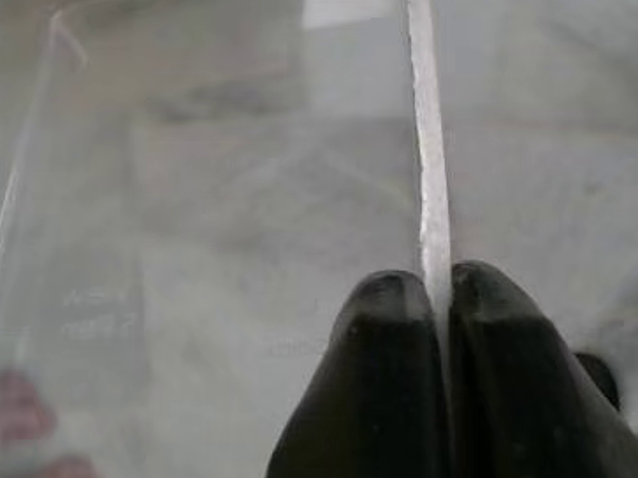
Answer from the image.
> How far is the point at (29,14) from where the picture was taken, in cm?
16 cm
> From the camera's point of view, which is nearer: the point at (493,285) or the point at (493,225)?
The point at (493,285)
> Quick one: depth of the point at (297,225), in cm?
69 cm
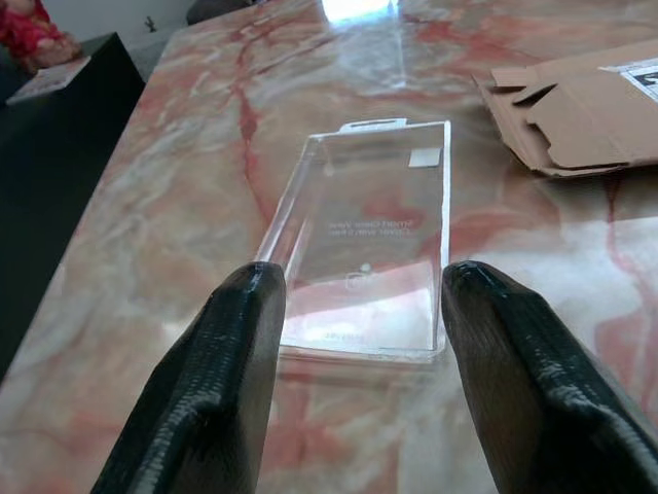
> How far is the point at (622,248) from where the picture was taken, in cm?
20 cm
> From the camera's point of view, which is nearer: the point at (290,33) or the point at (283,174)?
The point at (283,174)
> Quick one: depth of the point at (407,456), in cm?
16 cm
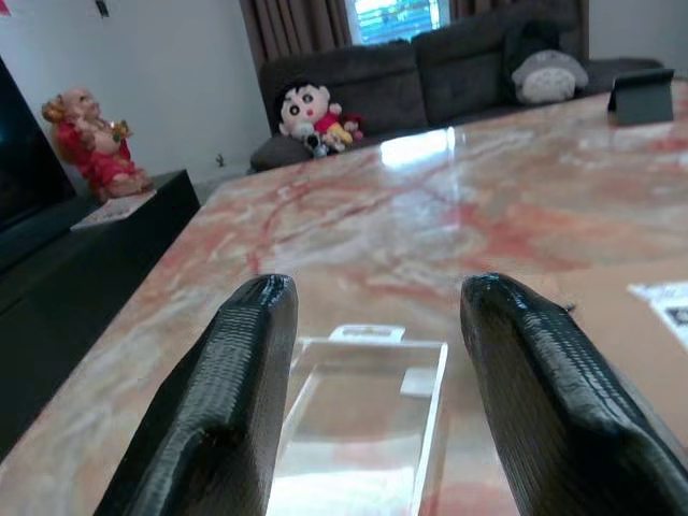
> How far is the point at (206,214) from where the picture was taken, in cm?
69 cm
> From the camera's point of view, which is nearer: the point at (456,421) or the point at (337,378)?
The point at (456,421)
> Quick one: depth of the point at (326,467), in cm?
23 cm
